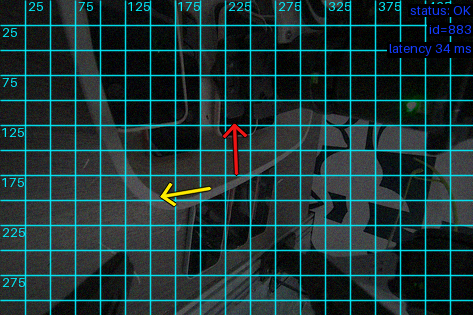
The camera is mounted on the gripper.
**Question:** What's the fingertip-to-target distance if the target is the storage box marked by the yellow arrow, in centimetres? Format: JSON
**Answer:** {"result_cm": 5.9}

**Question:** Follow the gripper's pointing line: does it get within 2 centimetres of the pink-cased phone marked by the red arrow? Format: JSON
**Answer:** {"result": false}

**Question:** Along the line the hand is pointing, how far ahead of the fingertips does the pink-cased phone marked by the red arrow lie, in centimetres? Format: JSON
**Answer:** {"result_cm": 19.7}

